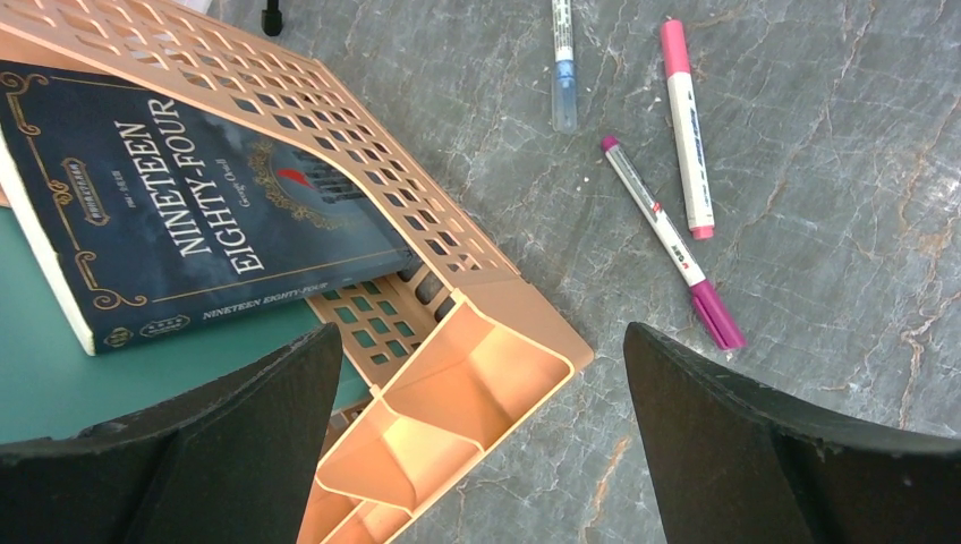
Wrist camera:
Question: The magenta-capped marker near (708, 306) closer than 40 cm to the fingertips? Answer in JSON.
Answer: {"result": true}

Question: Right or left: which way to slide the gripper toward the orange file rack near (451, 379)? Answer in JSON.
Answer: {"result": "left"}

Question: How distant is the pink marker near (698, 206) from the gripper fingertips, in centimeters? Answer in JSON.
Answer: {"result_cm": 17.5}

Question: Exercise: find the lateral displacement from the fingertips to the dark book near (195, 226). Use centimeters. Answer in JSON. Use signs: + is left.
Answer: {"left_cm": 14.2}

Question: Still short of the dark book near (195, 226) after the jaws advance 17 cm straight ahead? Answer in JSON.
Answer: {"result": false}

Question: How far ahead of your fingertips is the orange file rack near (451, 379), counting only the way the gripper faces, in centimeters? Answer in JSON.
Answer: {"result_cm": 7.7}

